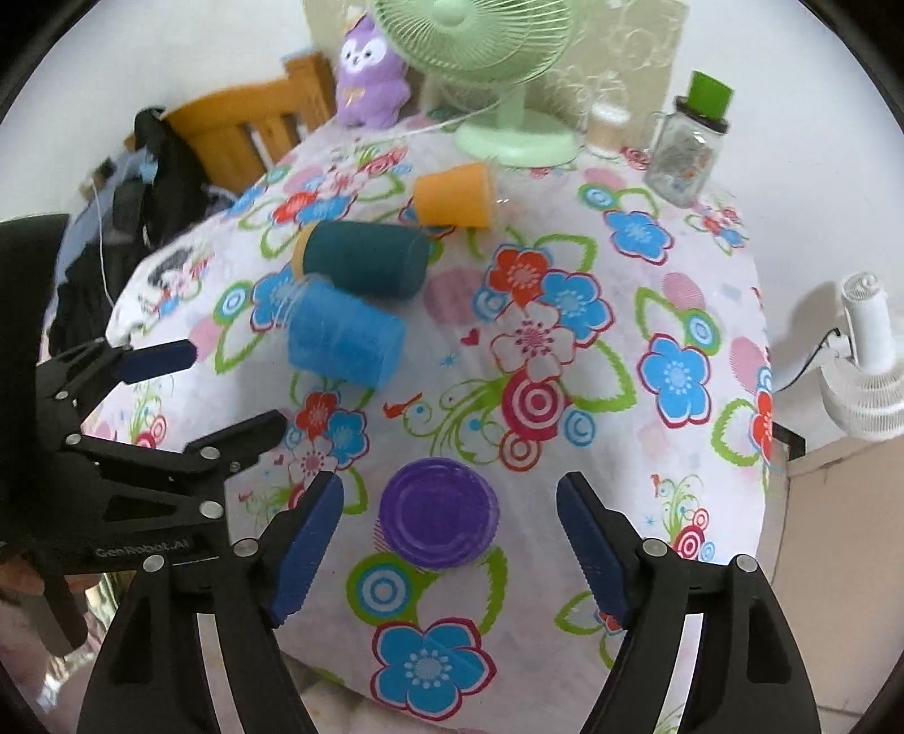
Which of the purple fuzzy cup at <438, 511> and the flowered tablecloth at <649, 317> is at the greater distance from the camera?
the flowered tablecloth
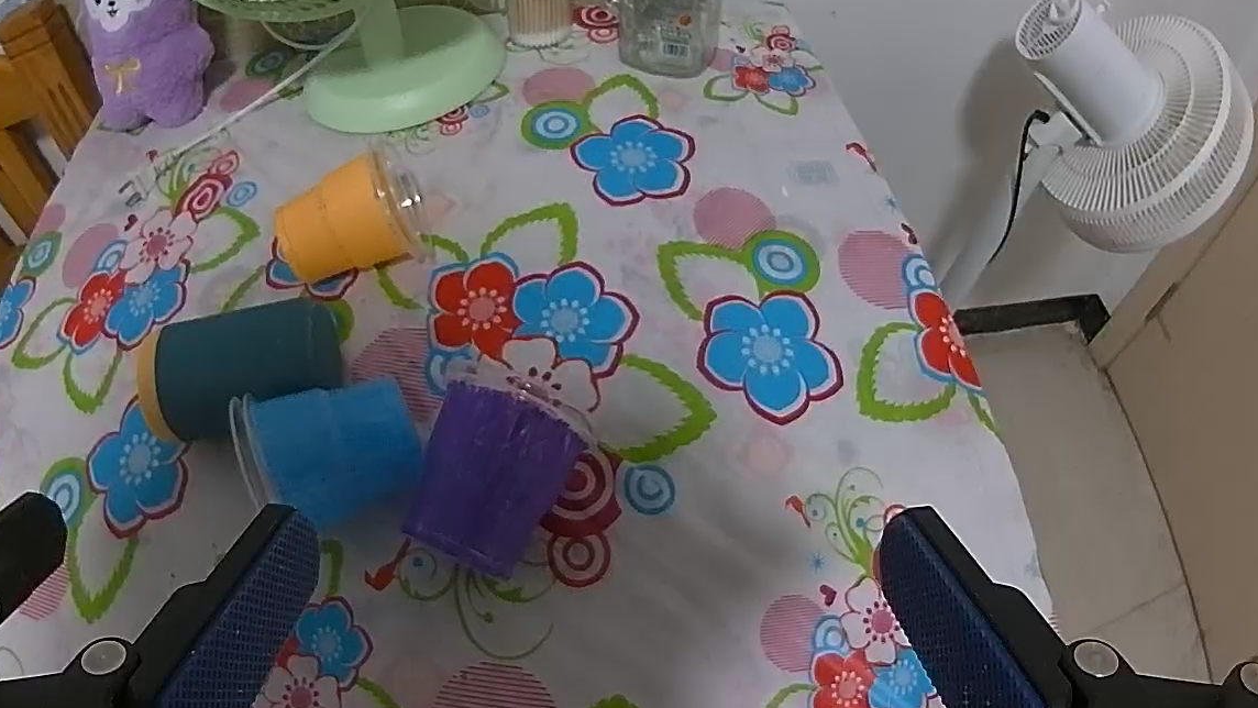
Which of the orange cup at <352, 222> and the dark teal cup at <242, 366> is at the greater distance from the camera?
the orange cup
